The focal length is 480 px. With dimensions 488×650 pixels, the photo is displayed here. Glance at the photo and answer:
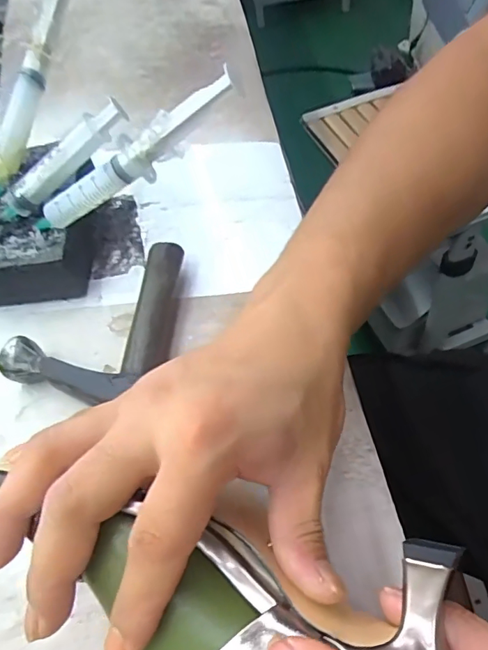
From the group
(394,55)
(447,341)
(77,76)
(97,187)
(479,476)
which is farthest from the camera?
(394,55)

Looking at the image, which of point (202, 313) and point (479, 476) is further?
point (479, 476)

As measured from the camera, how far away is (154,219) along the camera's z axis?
426 mm

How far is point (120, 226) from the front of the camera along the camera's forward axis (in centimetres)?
41.8

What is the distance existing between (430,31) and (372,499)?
185.4 centimetres

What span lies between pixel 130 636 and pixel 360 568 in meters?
0.12

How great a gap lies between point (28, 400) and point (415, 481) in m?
0.37

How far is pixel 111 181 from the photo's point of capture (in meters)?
0.34

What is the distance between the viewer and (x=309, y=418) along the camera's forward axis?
0.19 meters

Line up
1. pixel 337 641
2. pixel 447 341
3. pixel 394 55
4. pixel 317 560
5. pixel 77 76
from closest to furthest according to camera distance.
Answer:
pixel 337 641 → pixel 317 560 → pixel 77 76 → pixel 447 341 → pixel 394 55

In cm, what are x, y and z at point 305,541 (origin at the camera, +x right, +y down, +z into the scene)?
(2.5, 9.0, 17.8)

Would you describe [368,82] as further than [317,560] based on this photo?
Yes

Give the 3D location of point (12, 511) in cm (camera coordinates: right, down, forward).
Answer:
(-8.8, 7.5, 18.8)

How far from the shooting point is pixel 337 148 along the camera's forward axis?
1.06m

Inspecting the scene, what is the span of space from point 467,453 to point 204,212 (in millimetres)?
350

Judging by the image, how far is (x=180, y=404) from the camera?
183 millimetres

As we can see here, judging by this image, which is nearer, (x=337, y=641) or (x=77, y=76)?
(x=337, y=641)

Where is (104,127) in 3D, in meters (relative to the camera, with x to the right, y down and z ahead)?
(-0.081, -0.113, 0.357)

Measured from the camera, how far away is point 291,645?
14.6cm

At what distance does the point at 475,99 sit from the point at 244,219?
18.0 centimetres

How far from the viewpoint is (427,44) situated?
1770 mm

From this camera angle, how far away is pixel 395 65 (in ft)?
5.88

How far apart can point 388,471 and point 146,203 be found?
343 millimetres
